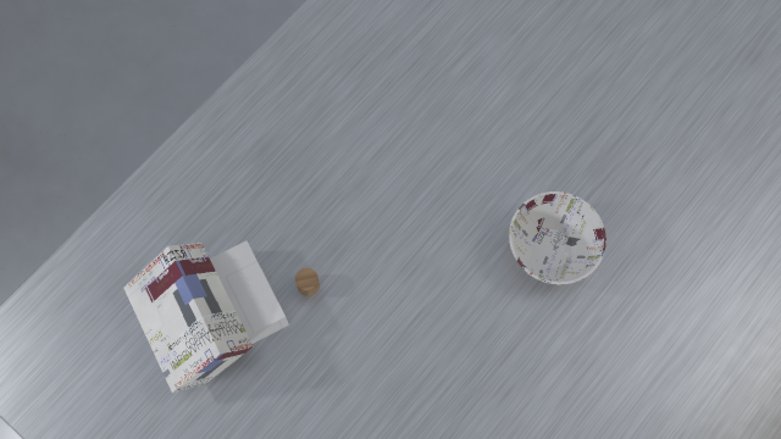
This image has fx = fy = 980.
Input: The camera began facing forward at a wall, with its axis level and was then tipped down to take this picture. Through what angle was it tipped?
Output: 72 deg.
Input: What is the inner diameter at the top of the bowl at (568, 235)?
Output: 8.4 centimetres.
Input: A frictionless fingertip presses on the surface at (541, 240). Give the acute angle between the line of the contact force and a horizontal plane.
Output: 89 deg.
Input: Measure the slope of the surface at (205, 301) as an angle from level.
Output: 49 deg.
